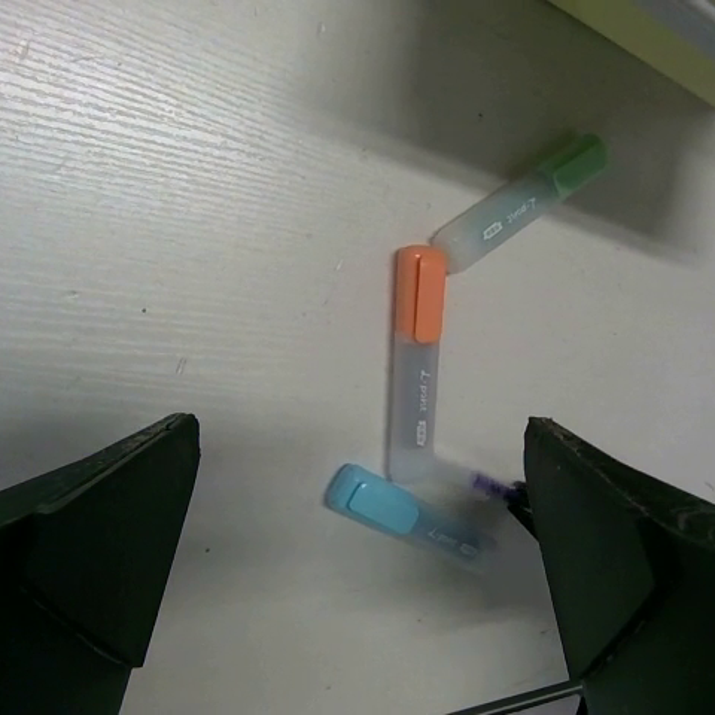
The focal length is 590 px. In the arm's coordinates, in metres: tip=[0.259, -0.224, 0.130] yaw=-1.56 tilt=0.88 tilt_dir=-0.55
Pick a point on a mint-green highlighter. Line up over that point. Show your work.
Mint-green highlighter: at (484, 227)
Spot straight below the gripper: (219, 362)
Error right in the image ≈ 0.129 m
Error up in the image ≈ 0.059 m
Image right, in the arm's axes = (cos(yaw), sin(yaw)) = (cos(-1.56), sin(-1.56)) = (0.011, -1.000)
Image up, in the arm's axes = (-sin(yaw), cos(yaw)) = (1.000, 0.011)
Move = error right × image right + error up × image up = 0.129 × (0.011, -1.000) + 0.059 × (1.000, 0.011) = (0.060, -0.128) m
Target = tip + move = (0.259, -0.224) + (0.060, -0.128) = (0.319, -0.352) m
Distance to move = √(0.060² + (-0.128)²) = 0.141 m
Lined up before the move (within 0.02 m)? 0.141 ≥ 0.02, so no
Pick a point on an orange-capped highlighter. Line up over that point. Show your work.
Orange-capped highlighter: at (422, 264)
Spot straight below the gripper: (219, 362)
Error right in the image ≈ 0.089 m
Error up in the image ≈ 0.040 m
Image right, in the arm's axes = (cos(yaw), sin(yaw)) = (cos(-1.56), sin(-1.56)) = (0.011, -1.000)
Image up, in the arm's axes = (-sin(yaw), cos(yaw)) = (1.000, 0.011)
Move = error right × image right + error up × image up = 0.089 × (0.011, -1.000) + 0.040 × (1.000, 0.011) = (0.041, -0.089) m
Target = tip + move = (0.259, -0.224) + (0.041, -0.089) = (0.300, -0.313) m
Distance to move = √(0.041² + (-0.089)²) = 0.098 m
Lined up before the move (within 0.02 m)? 0.098 ≥ 0.02, so no
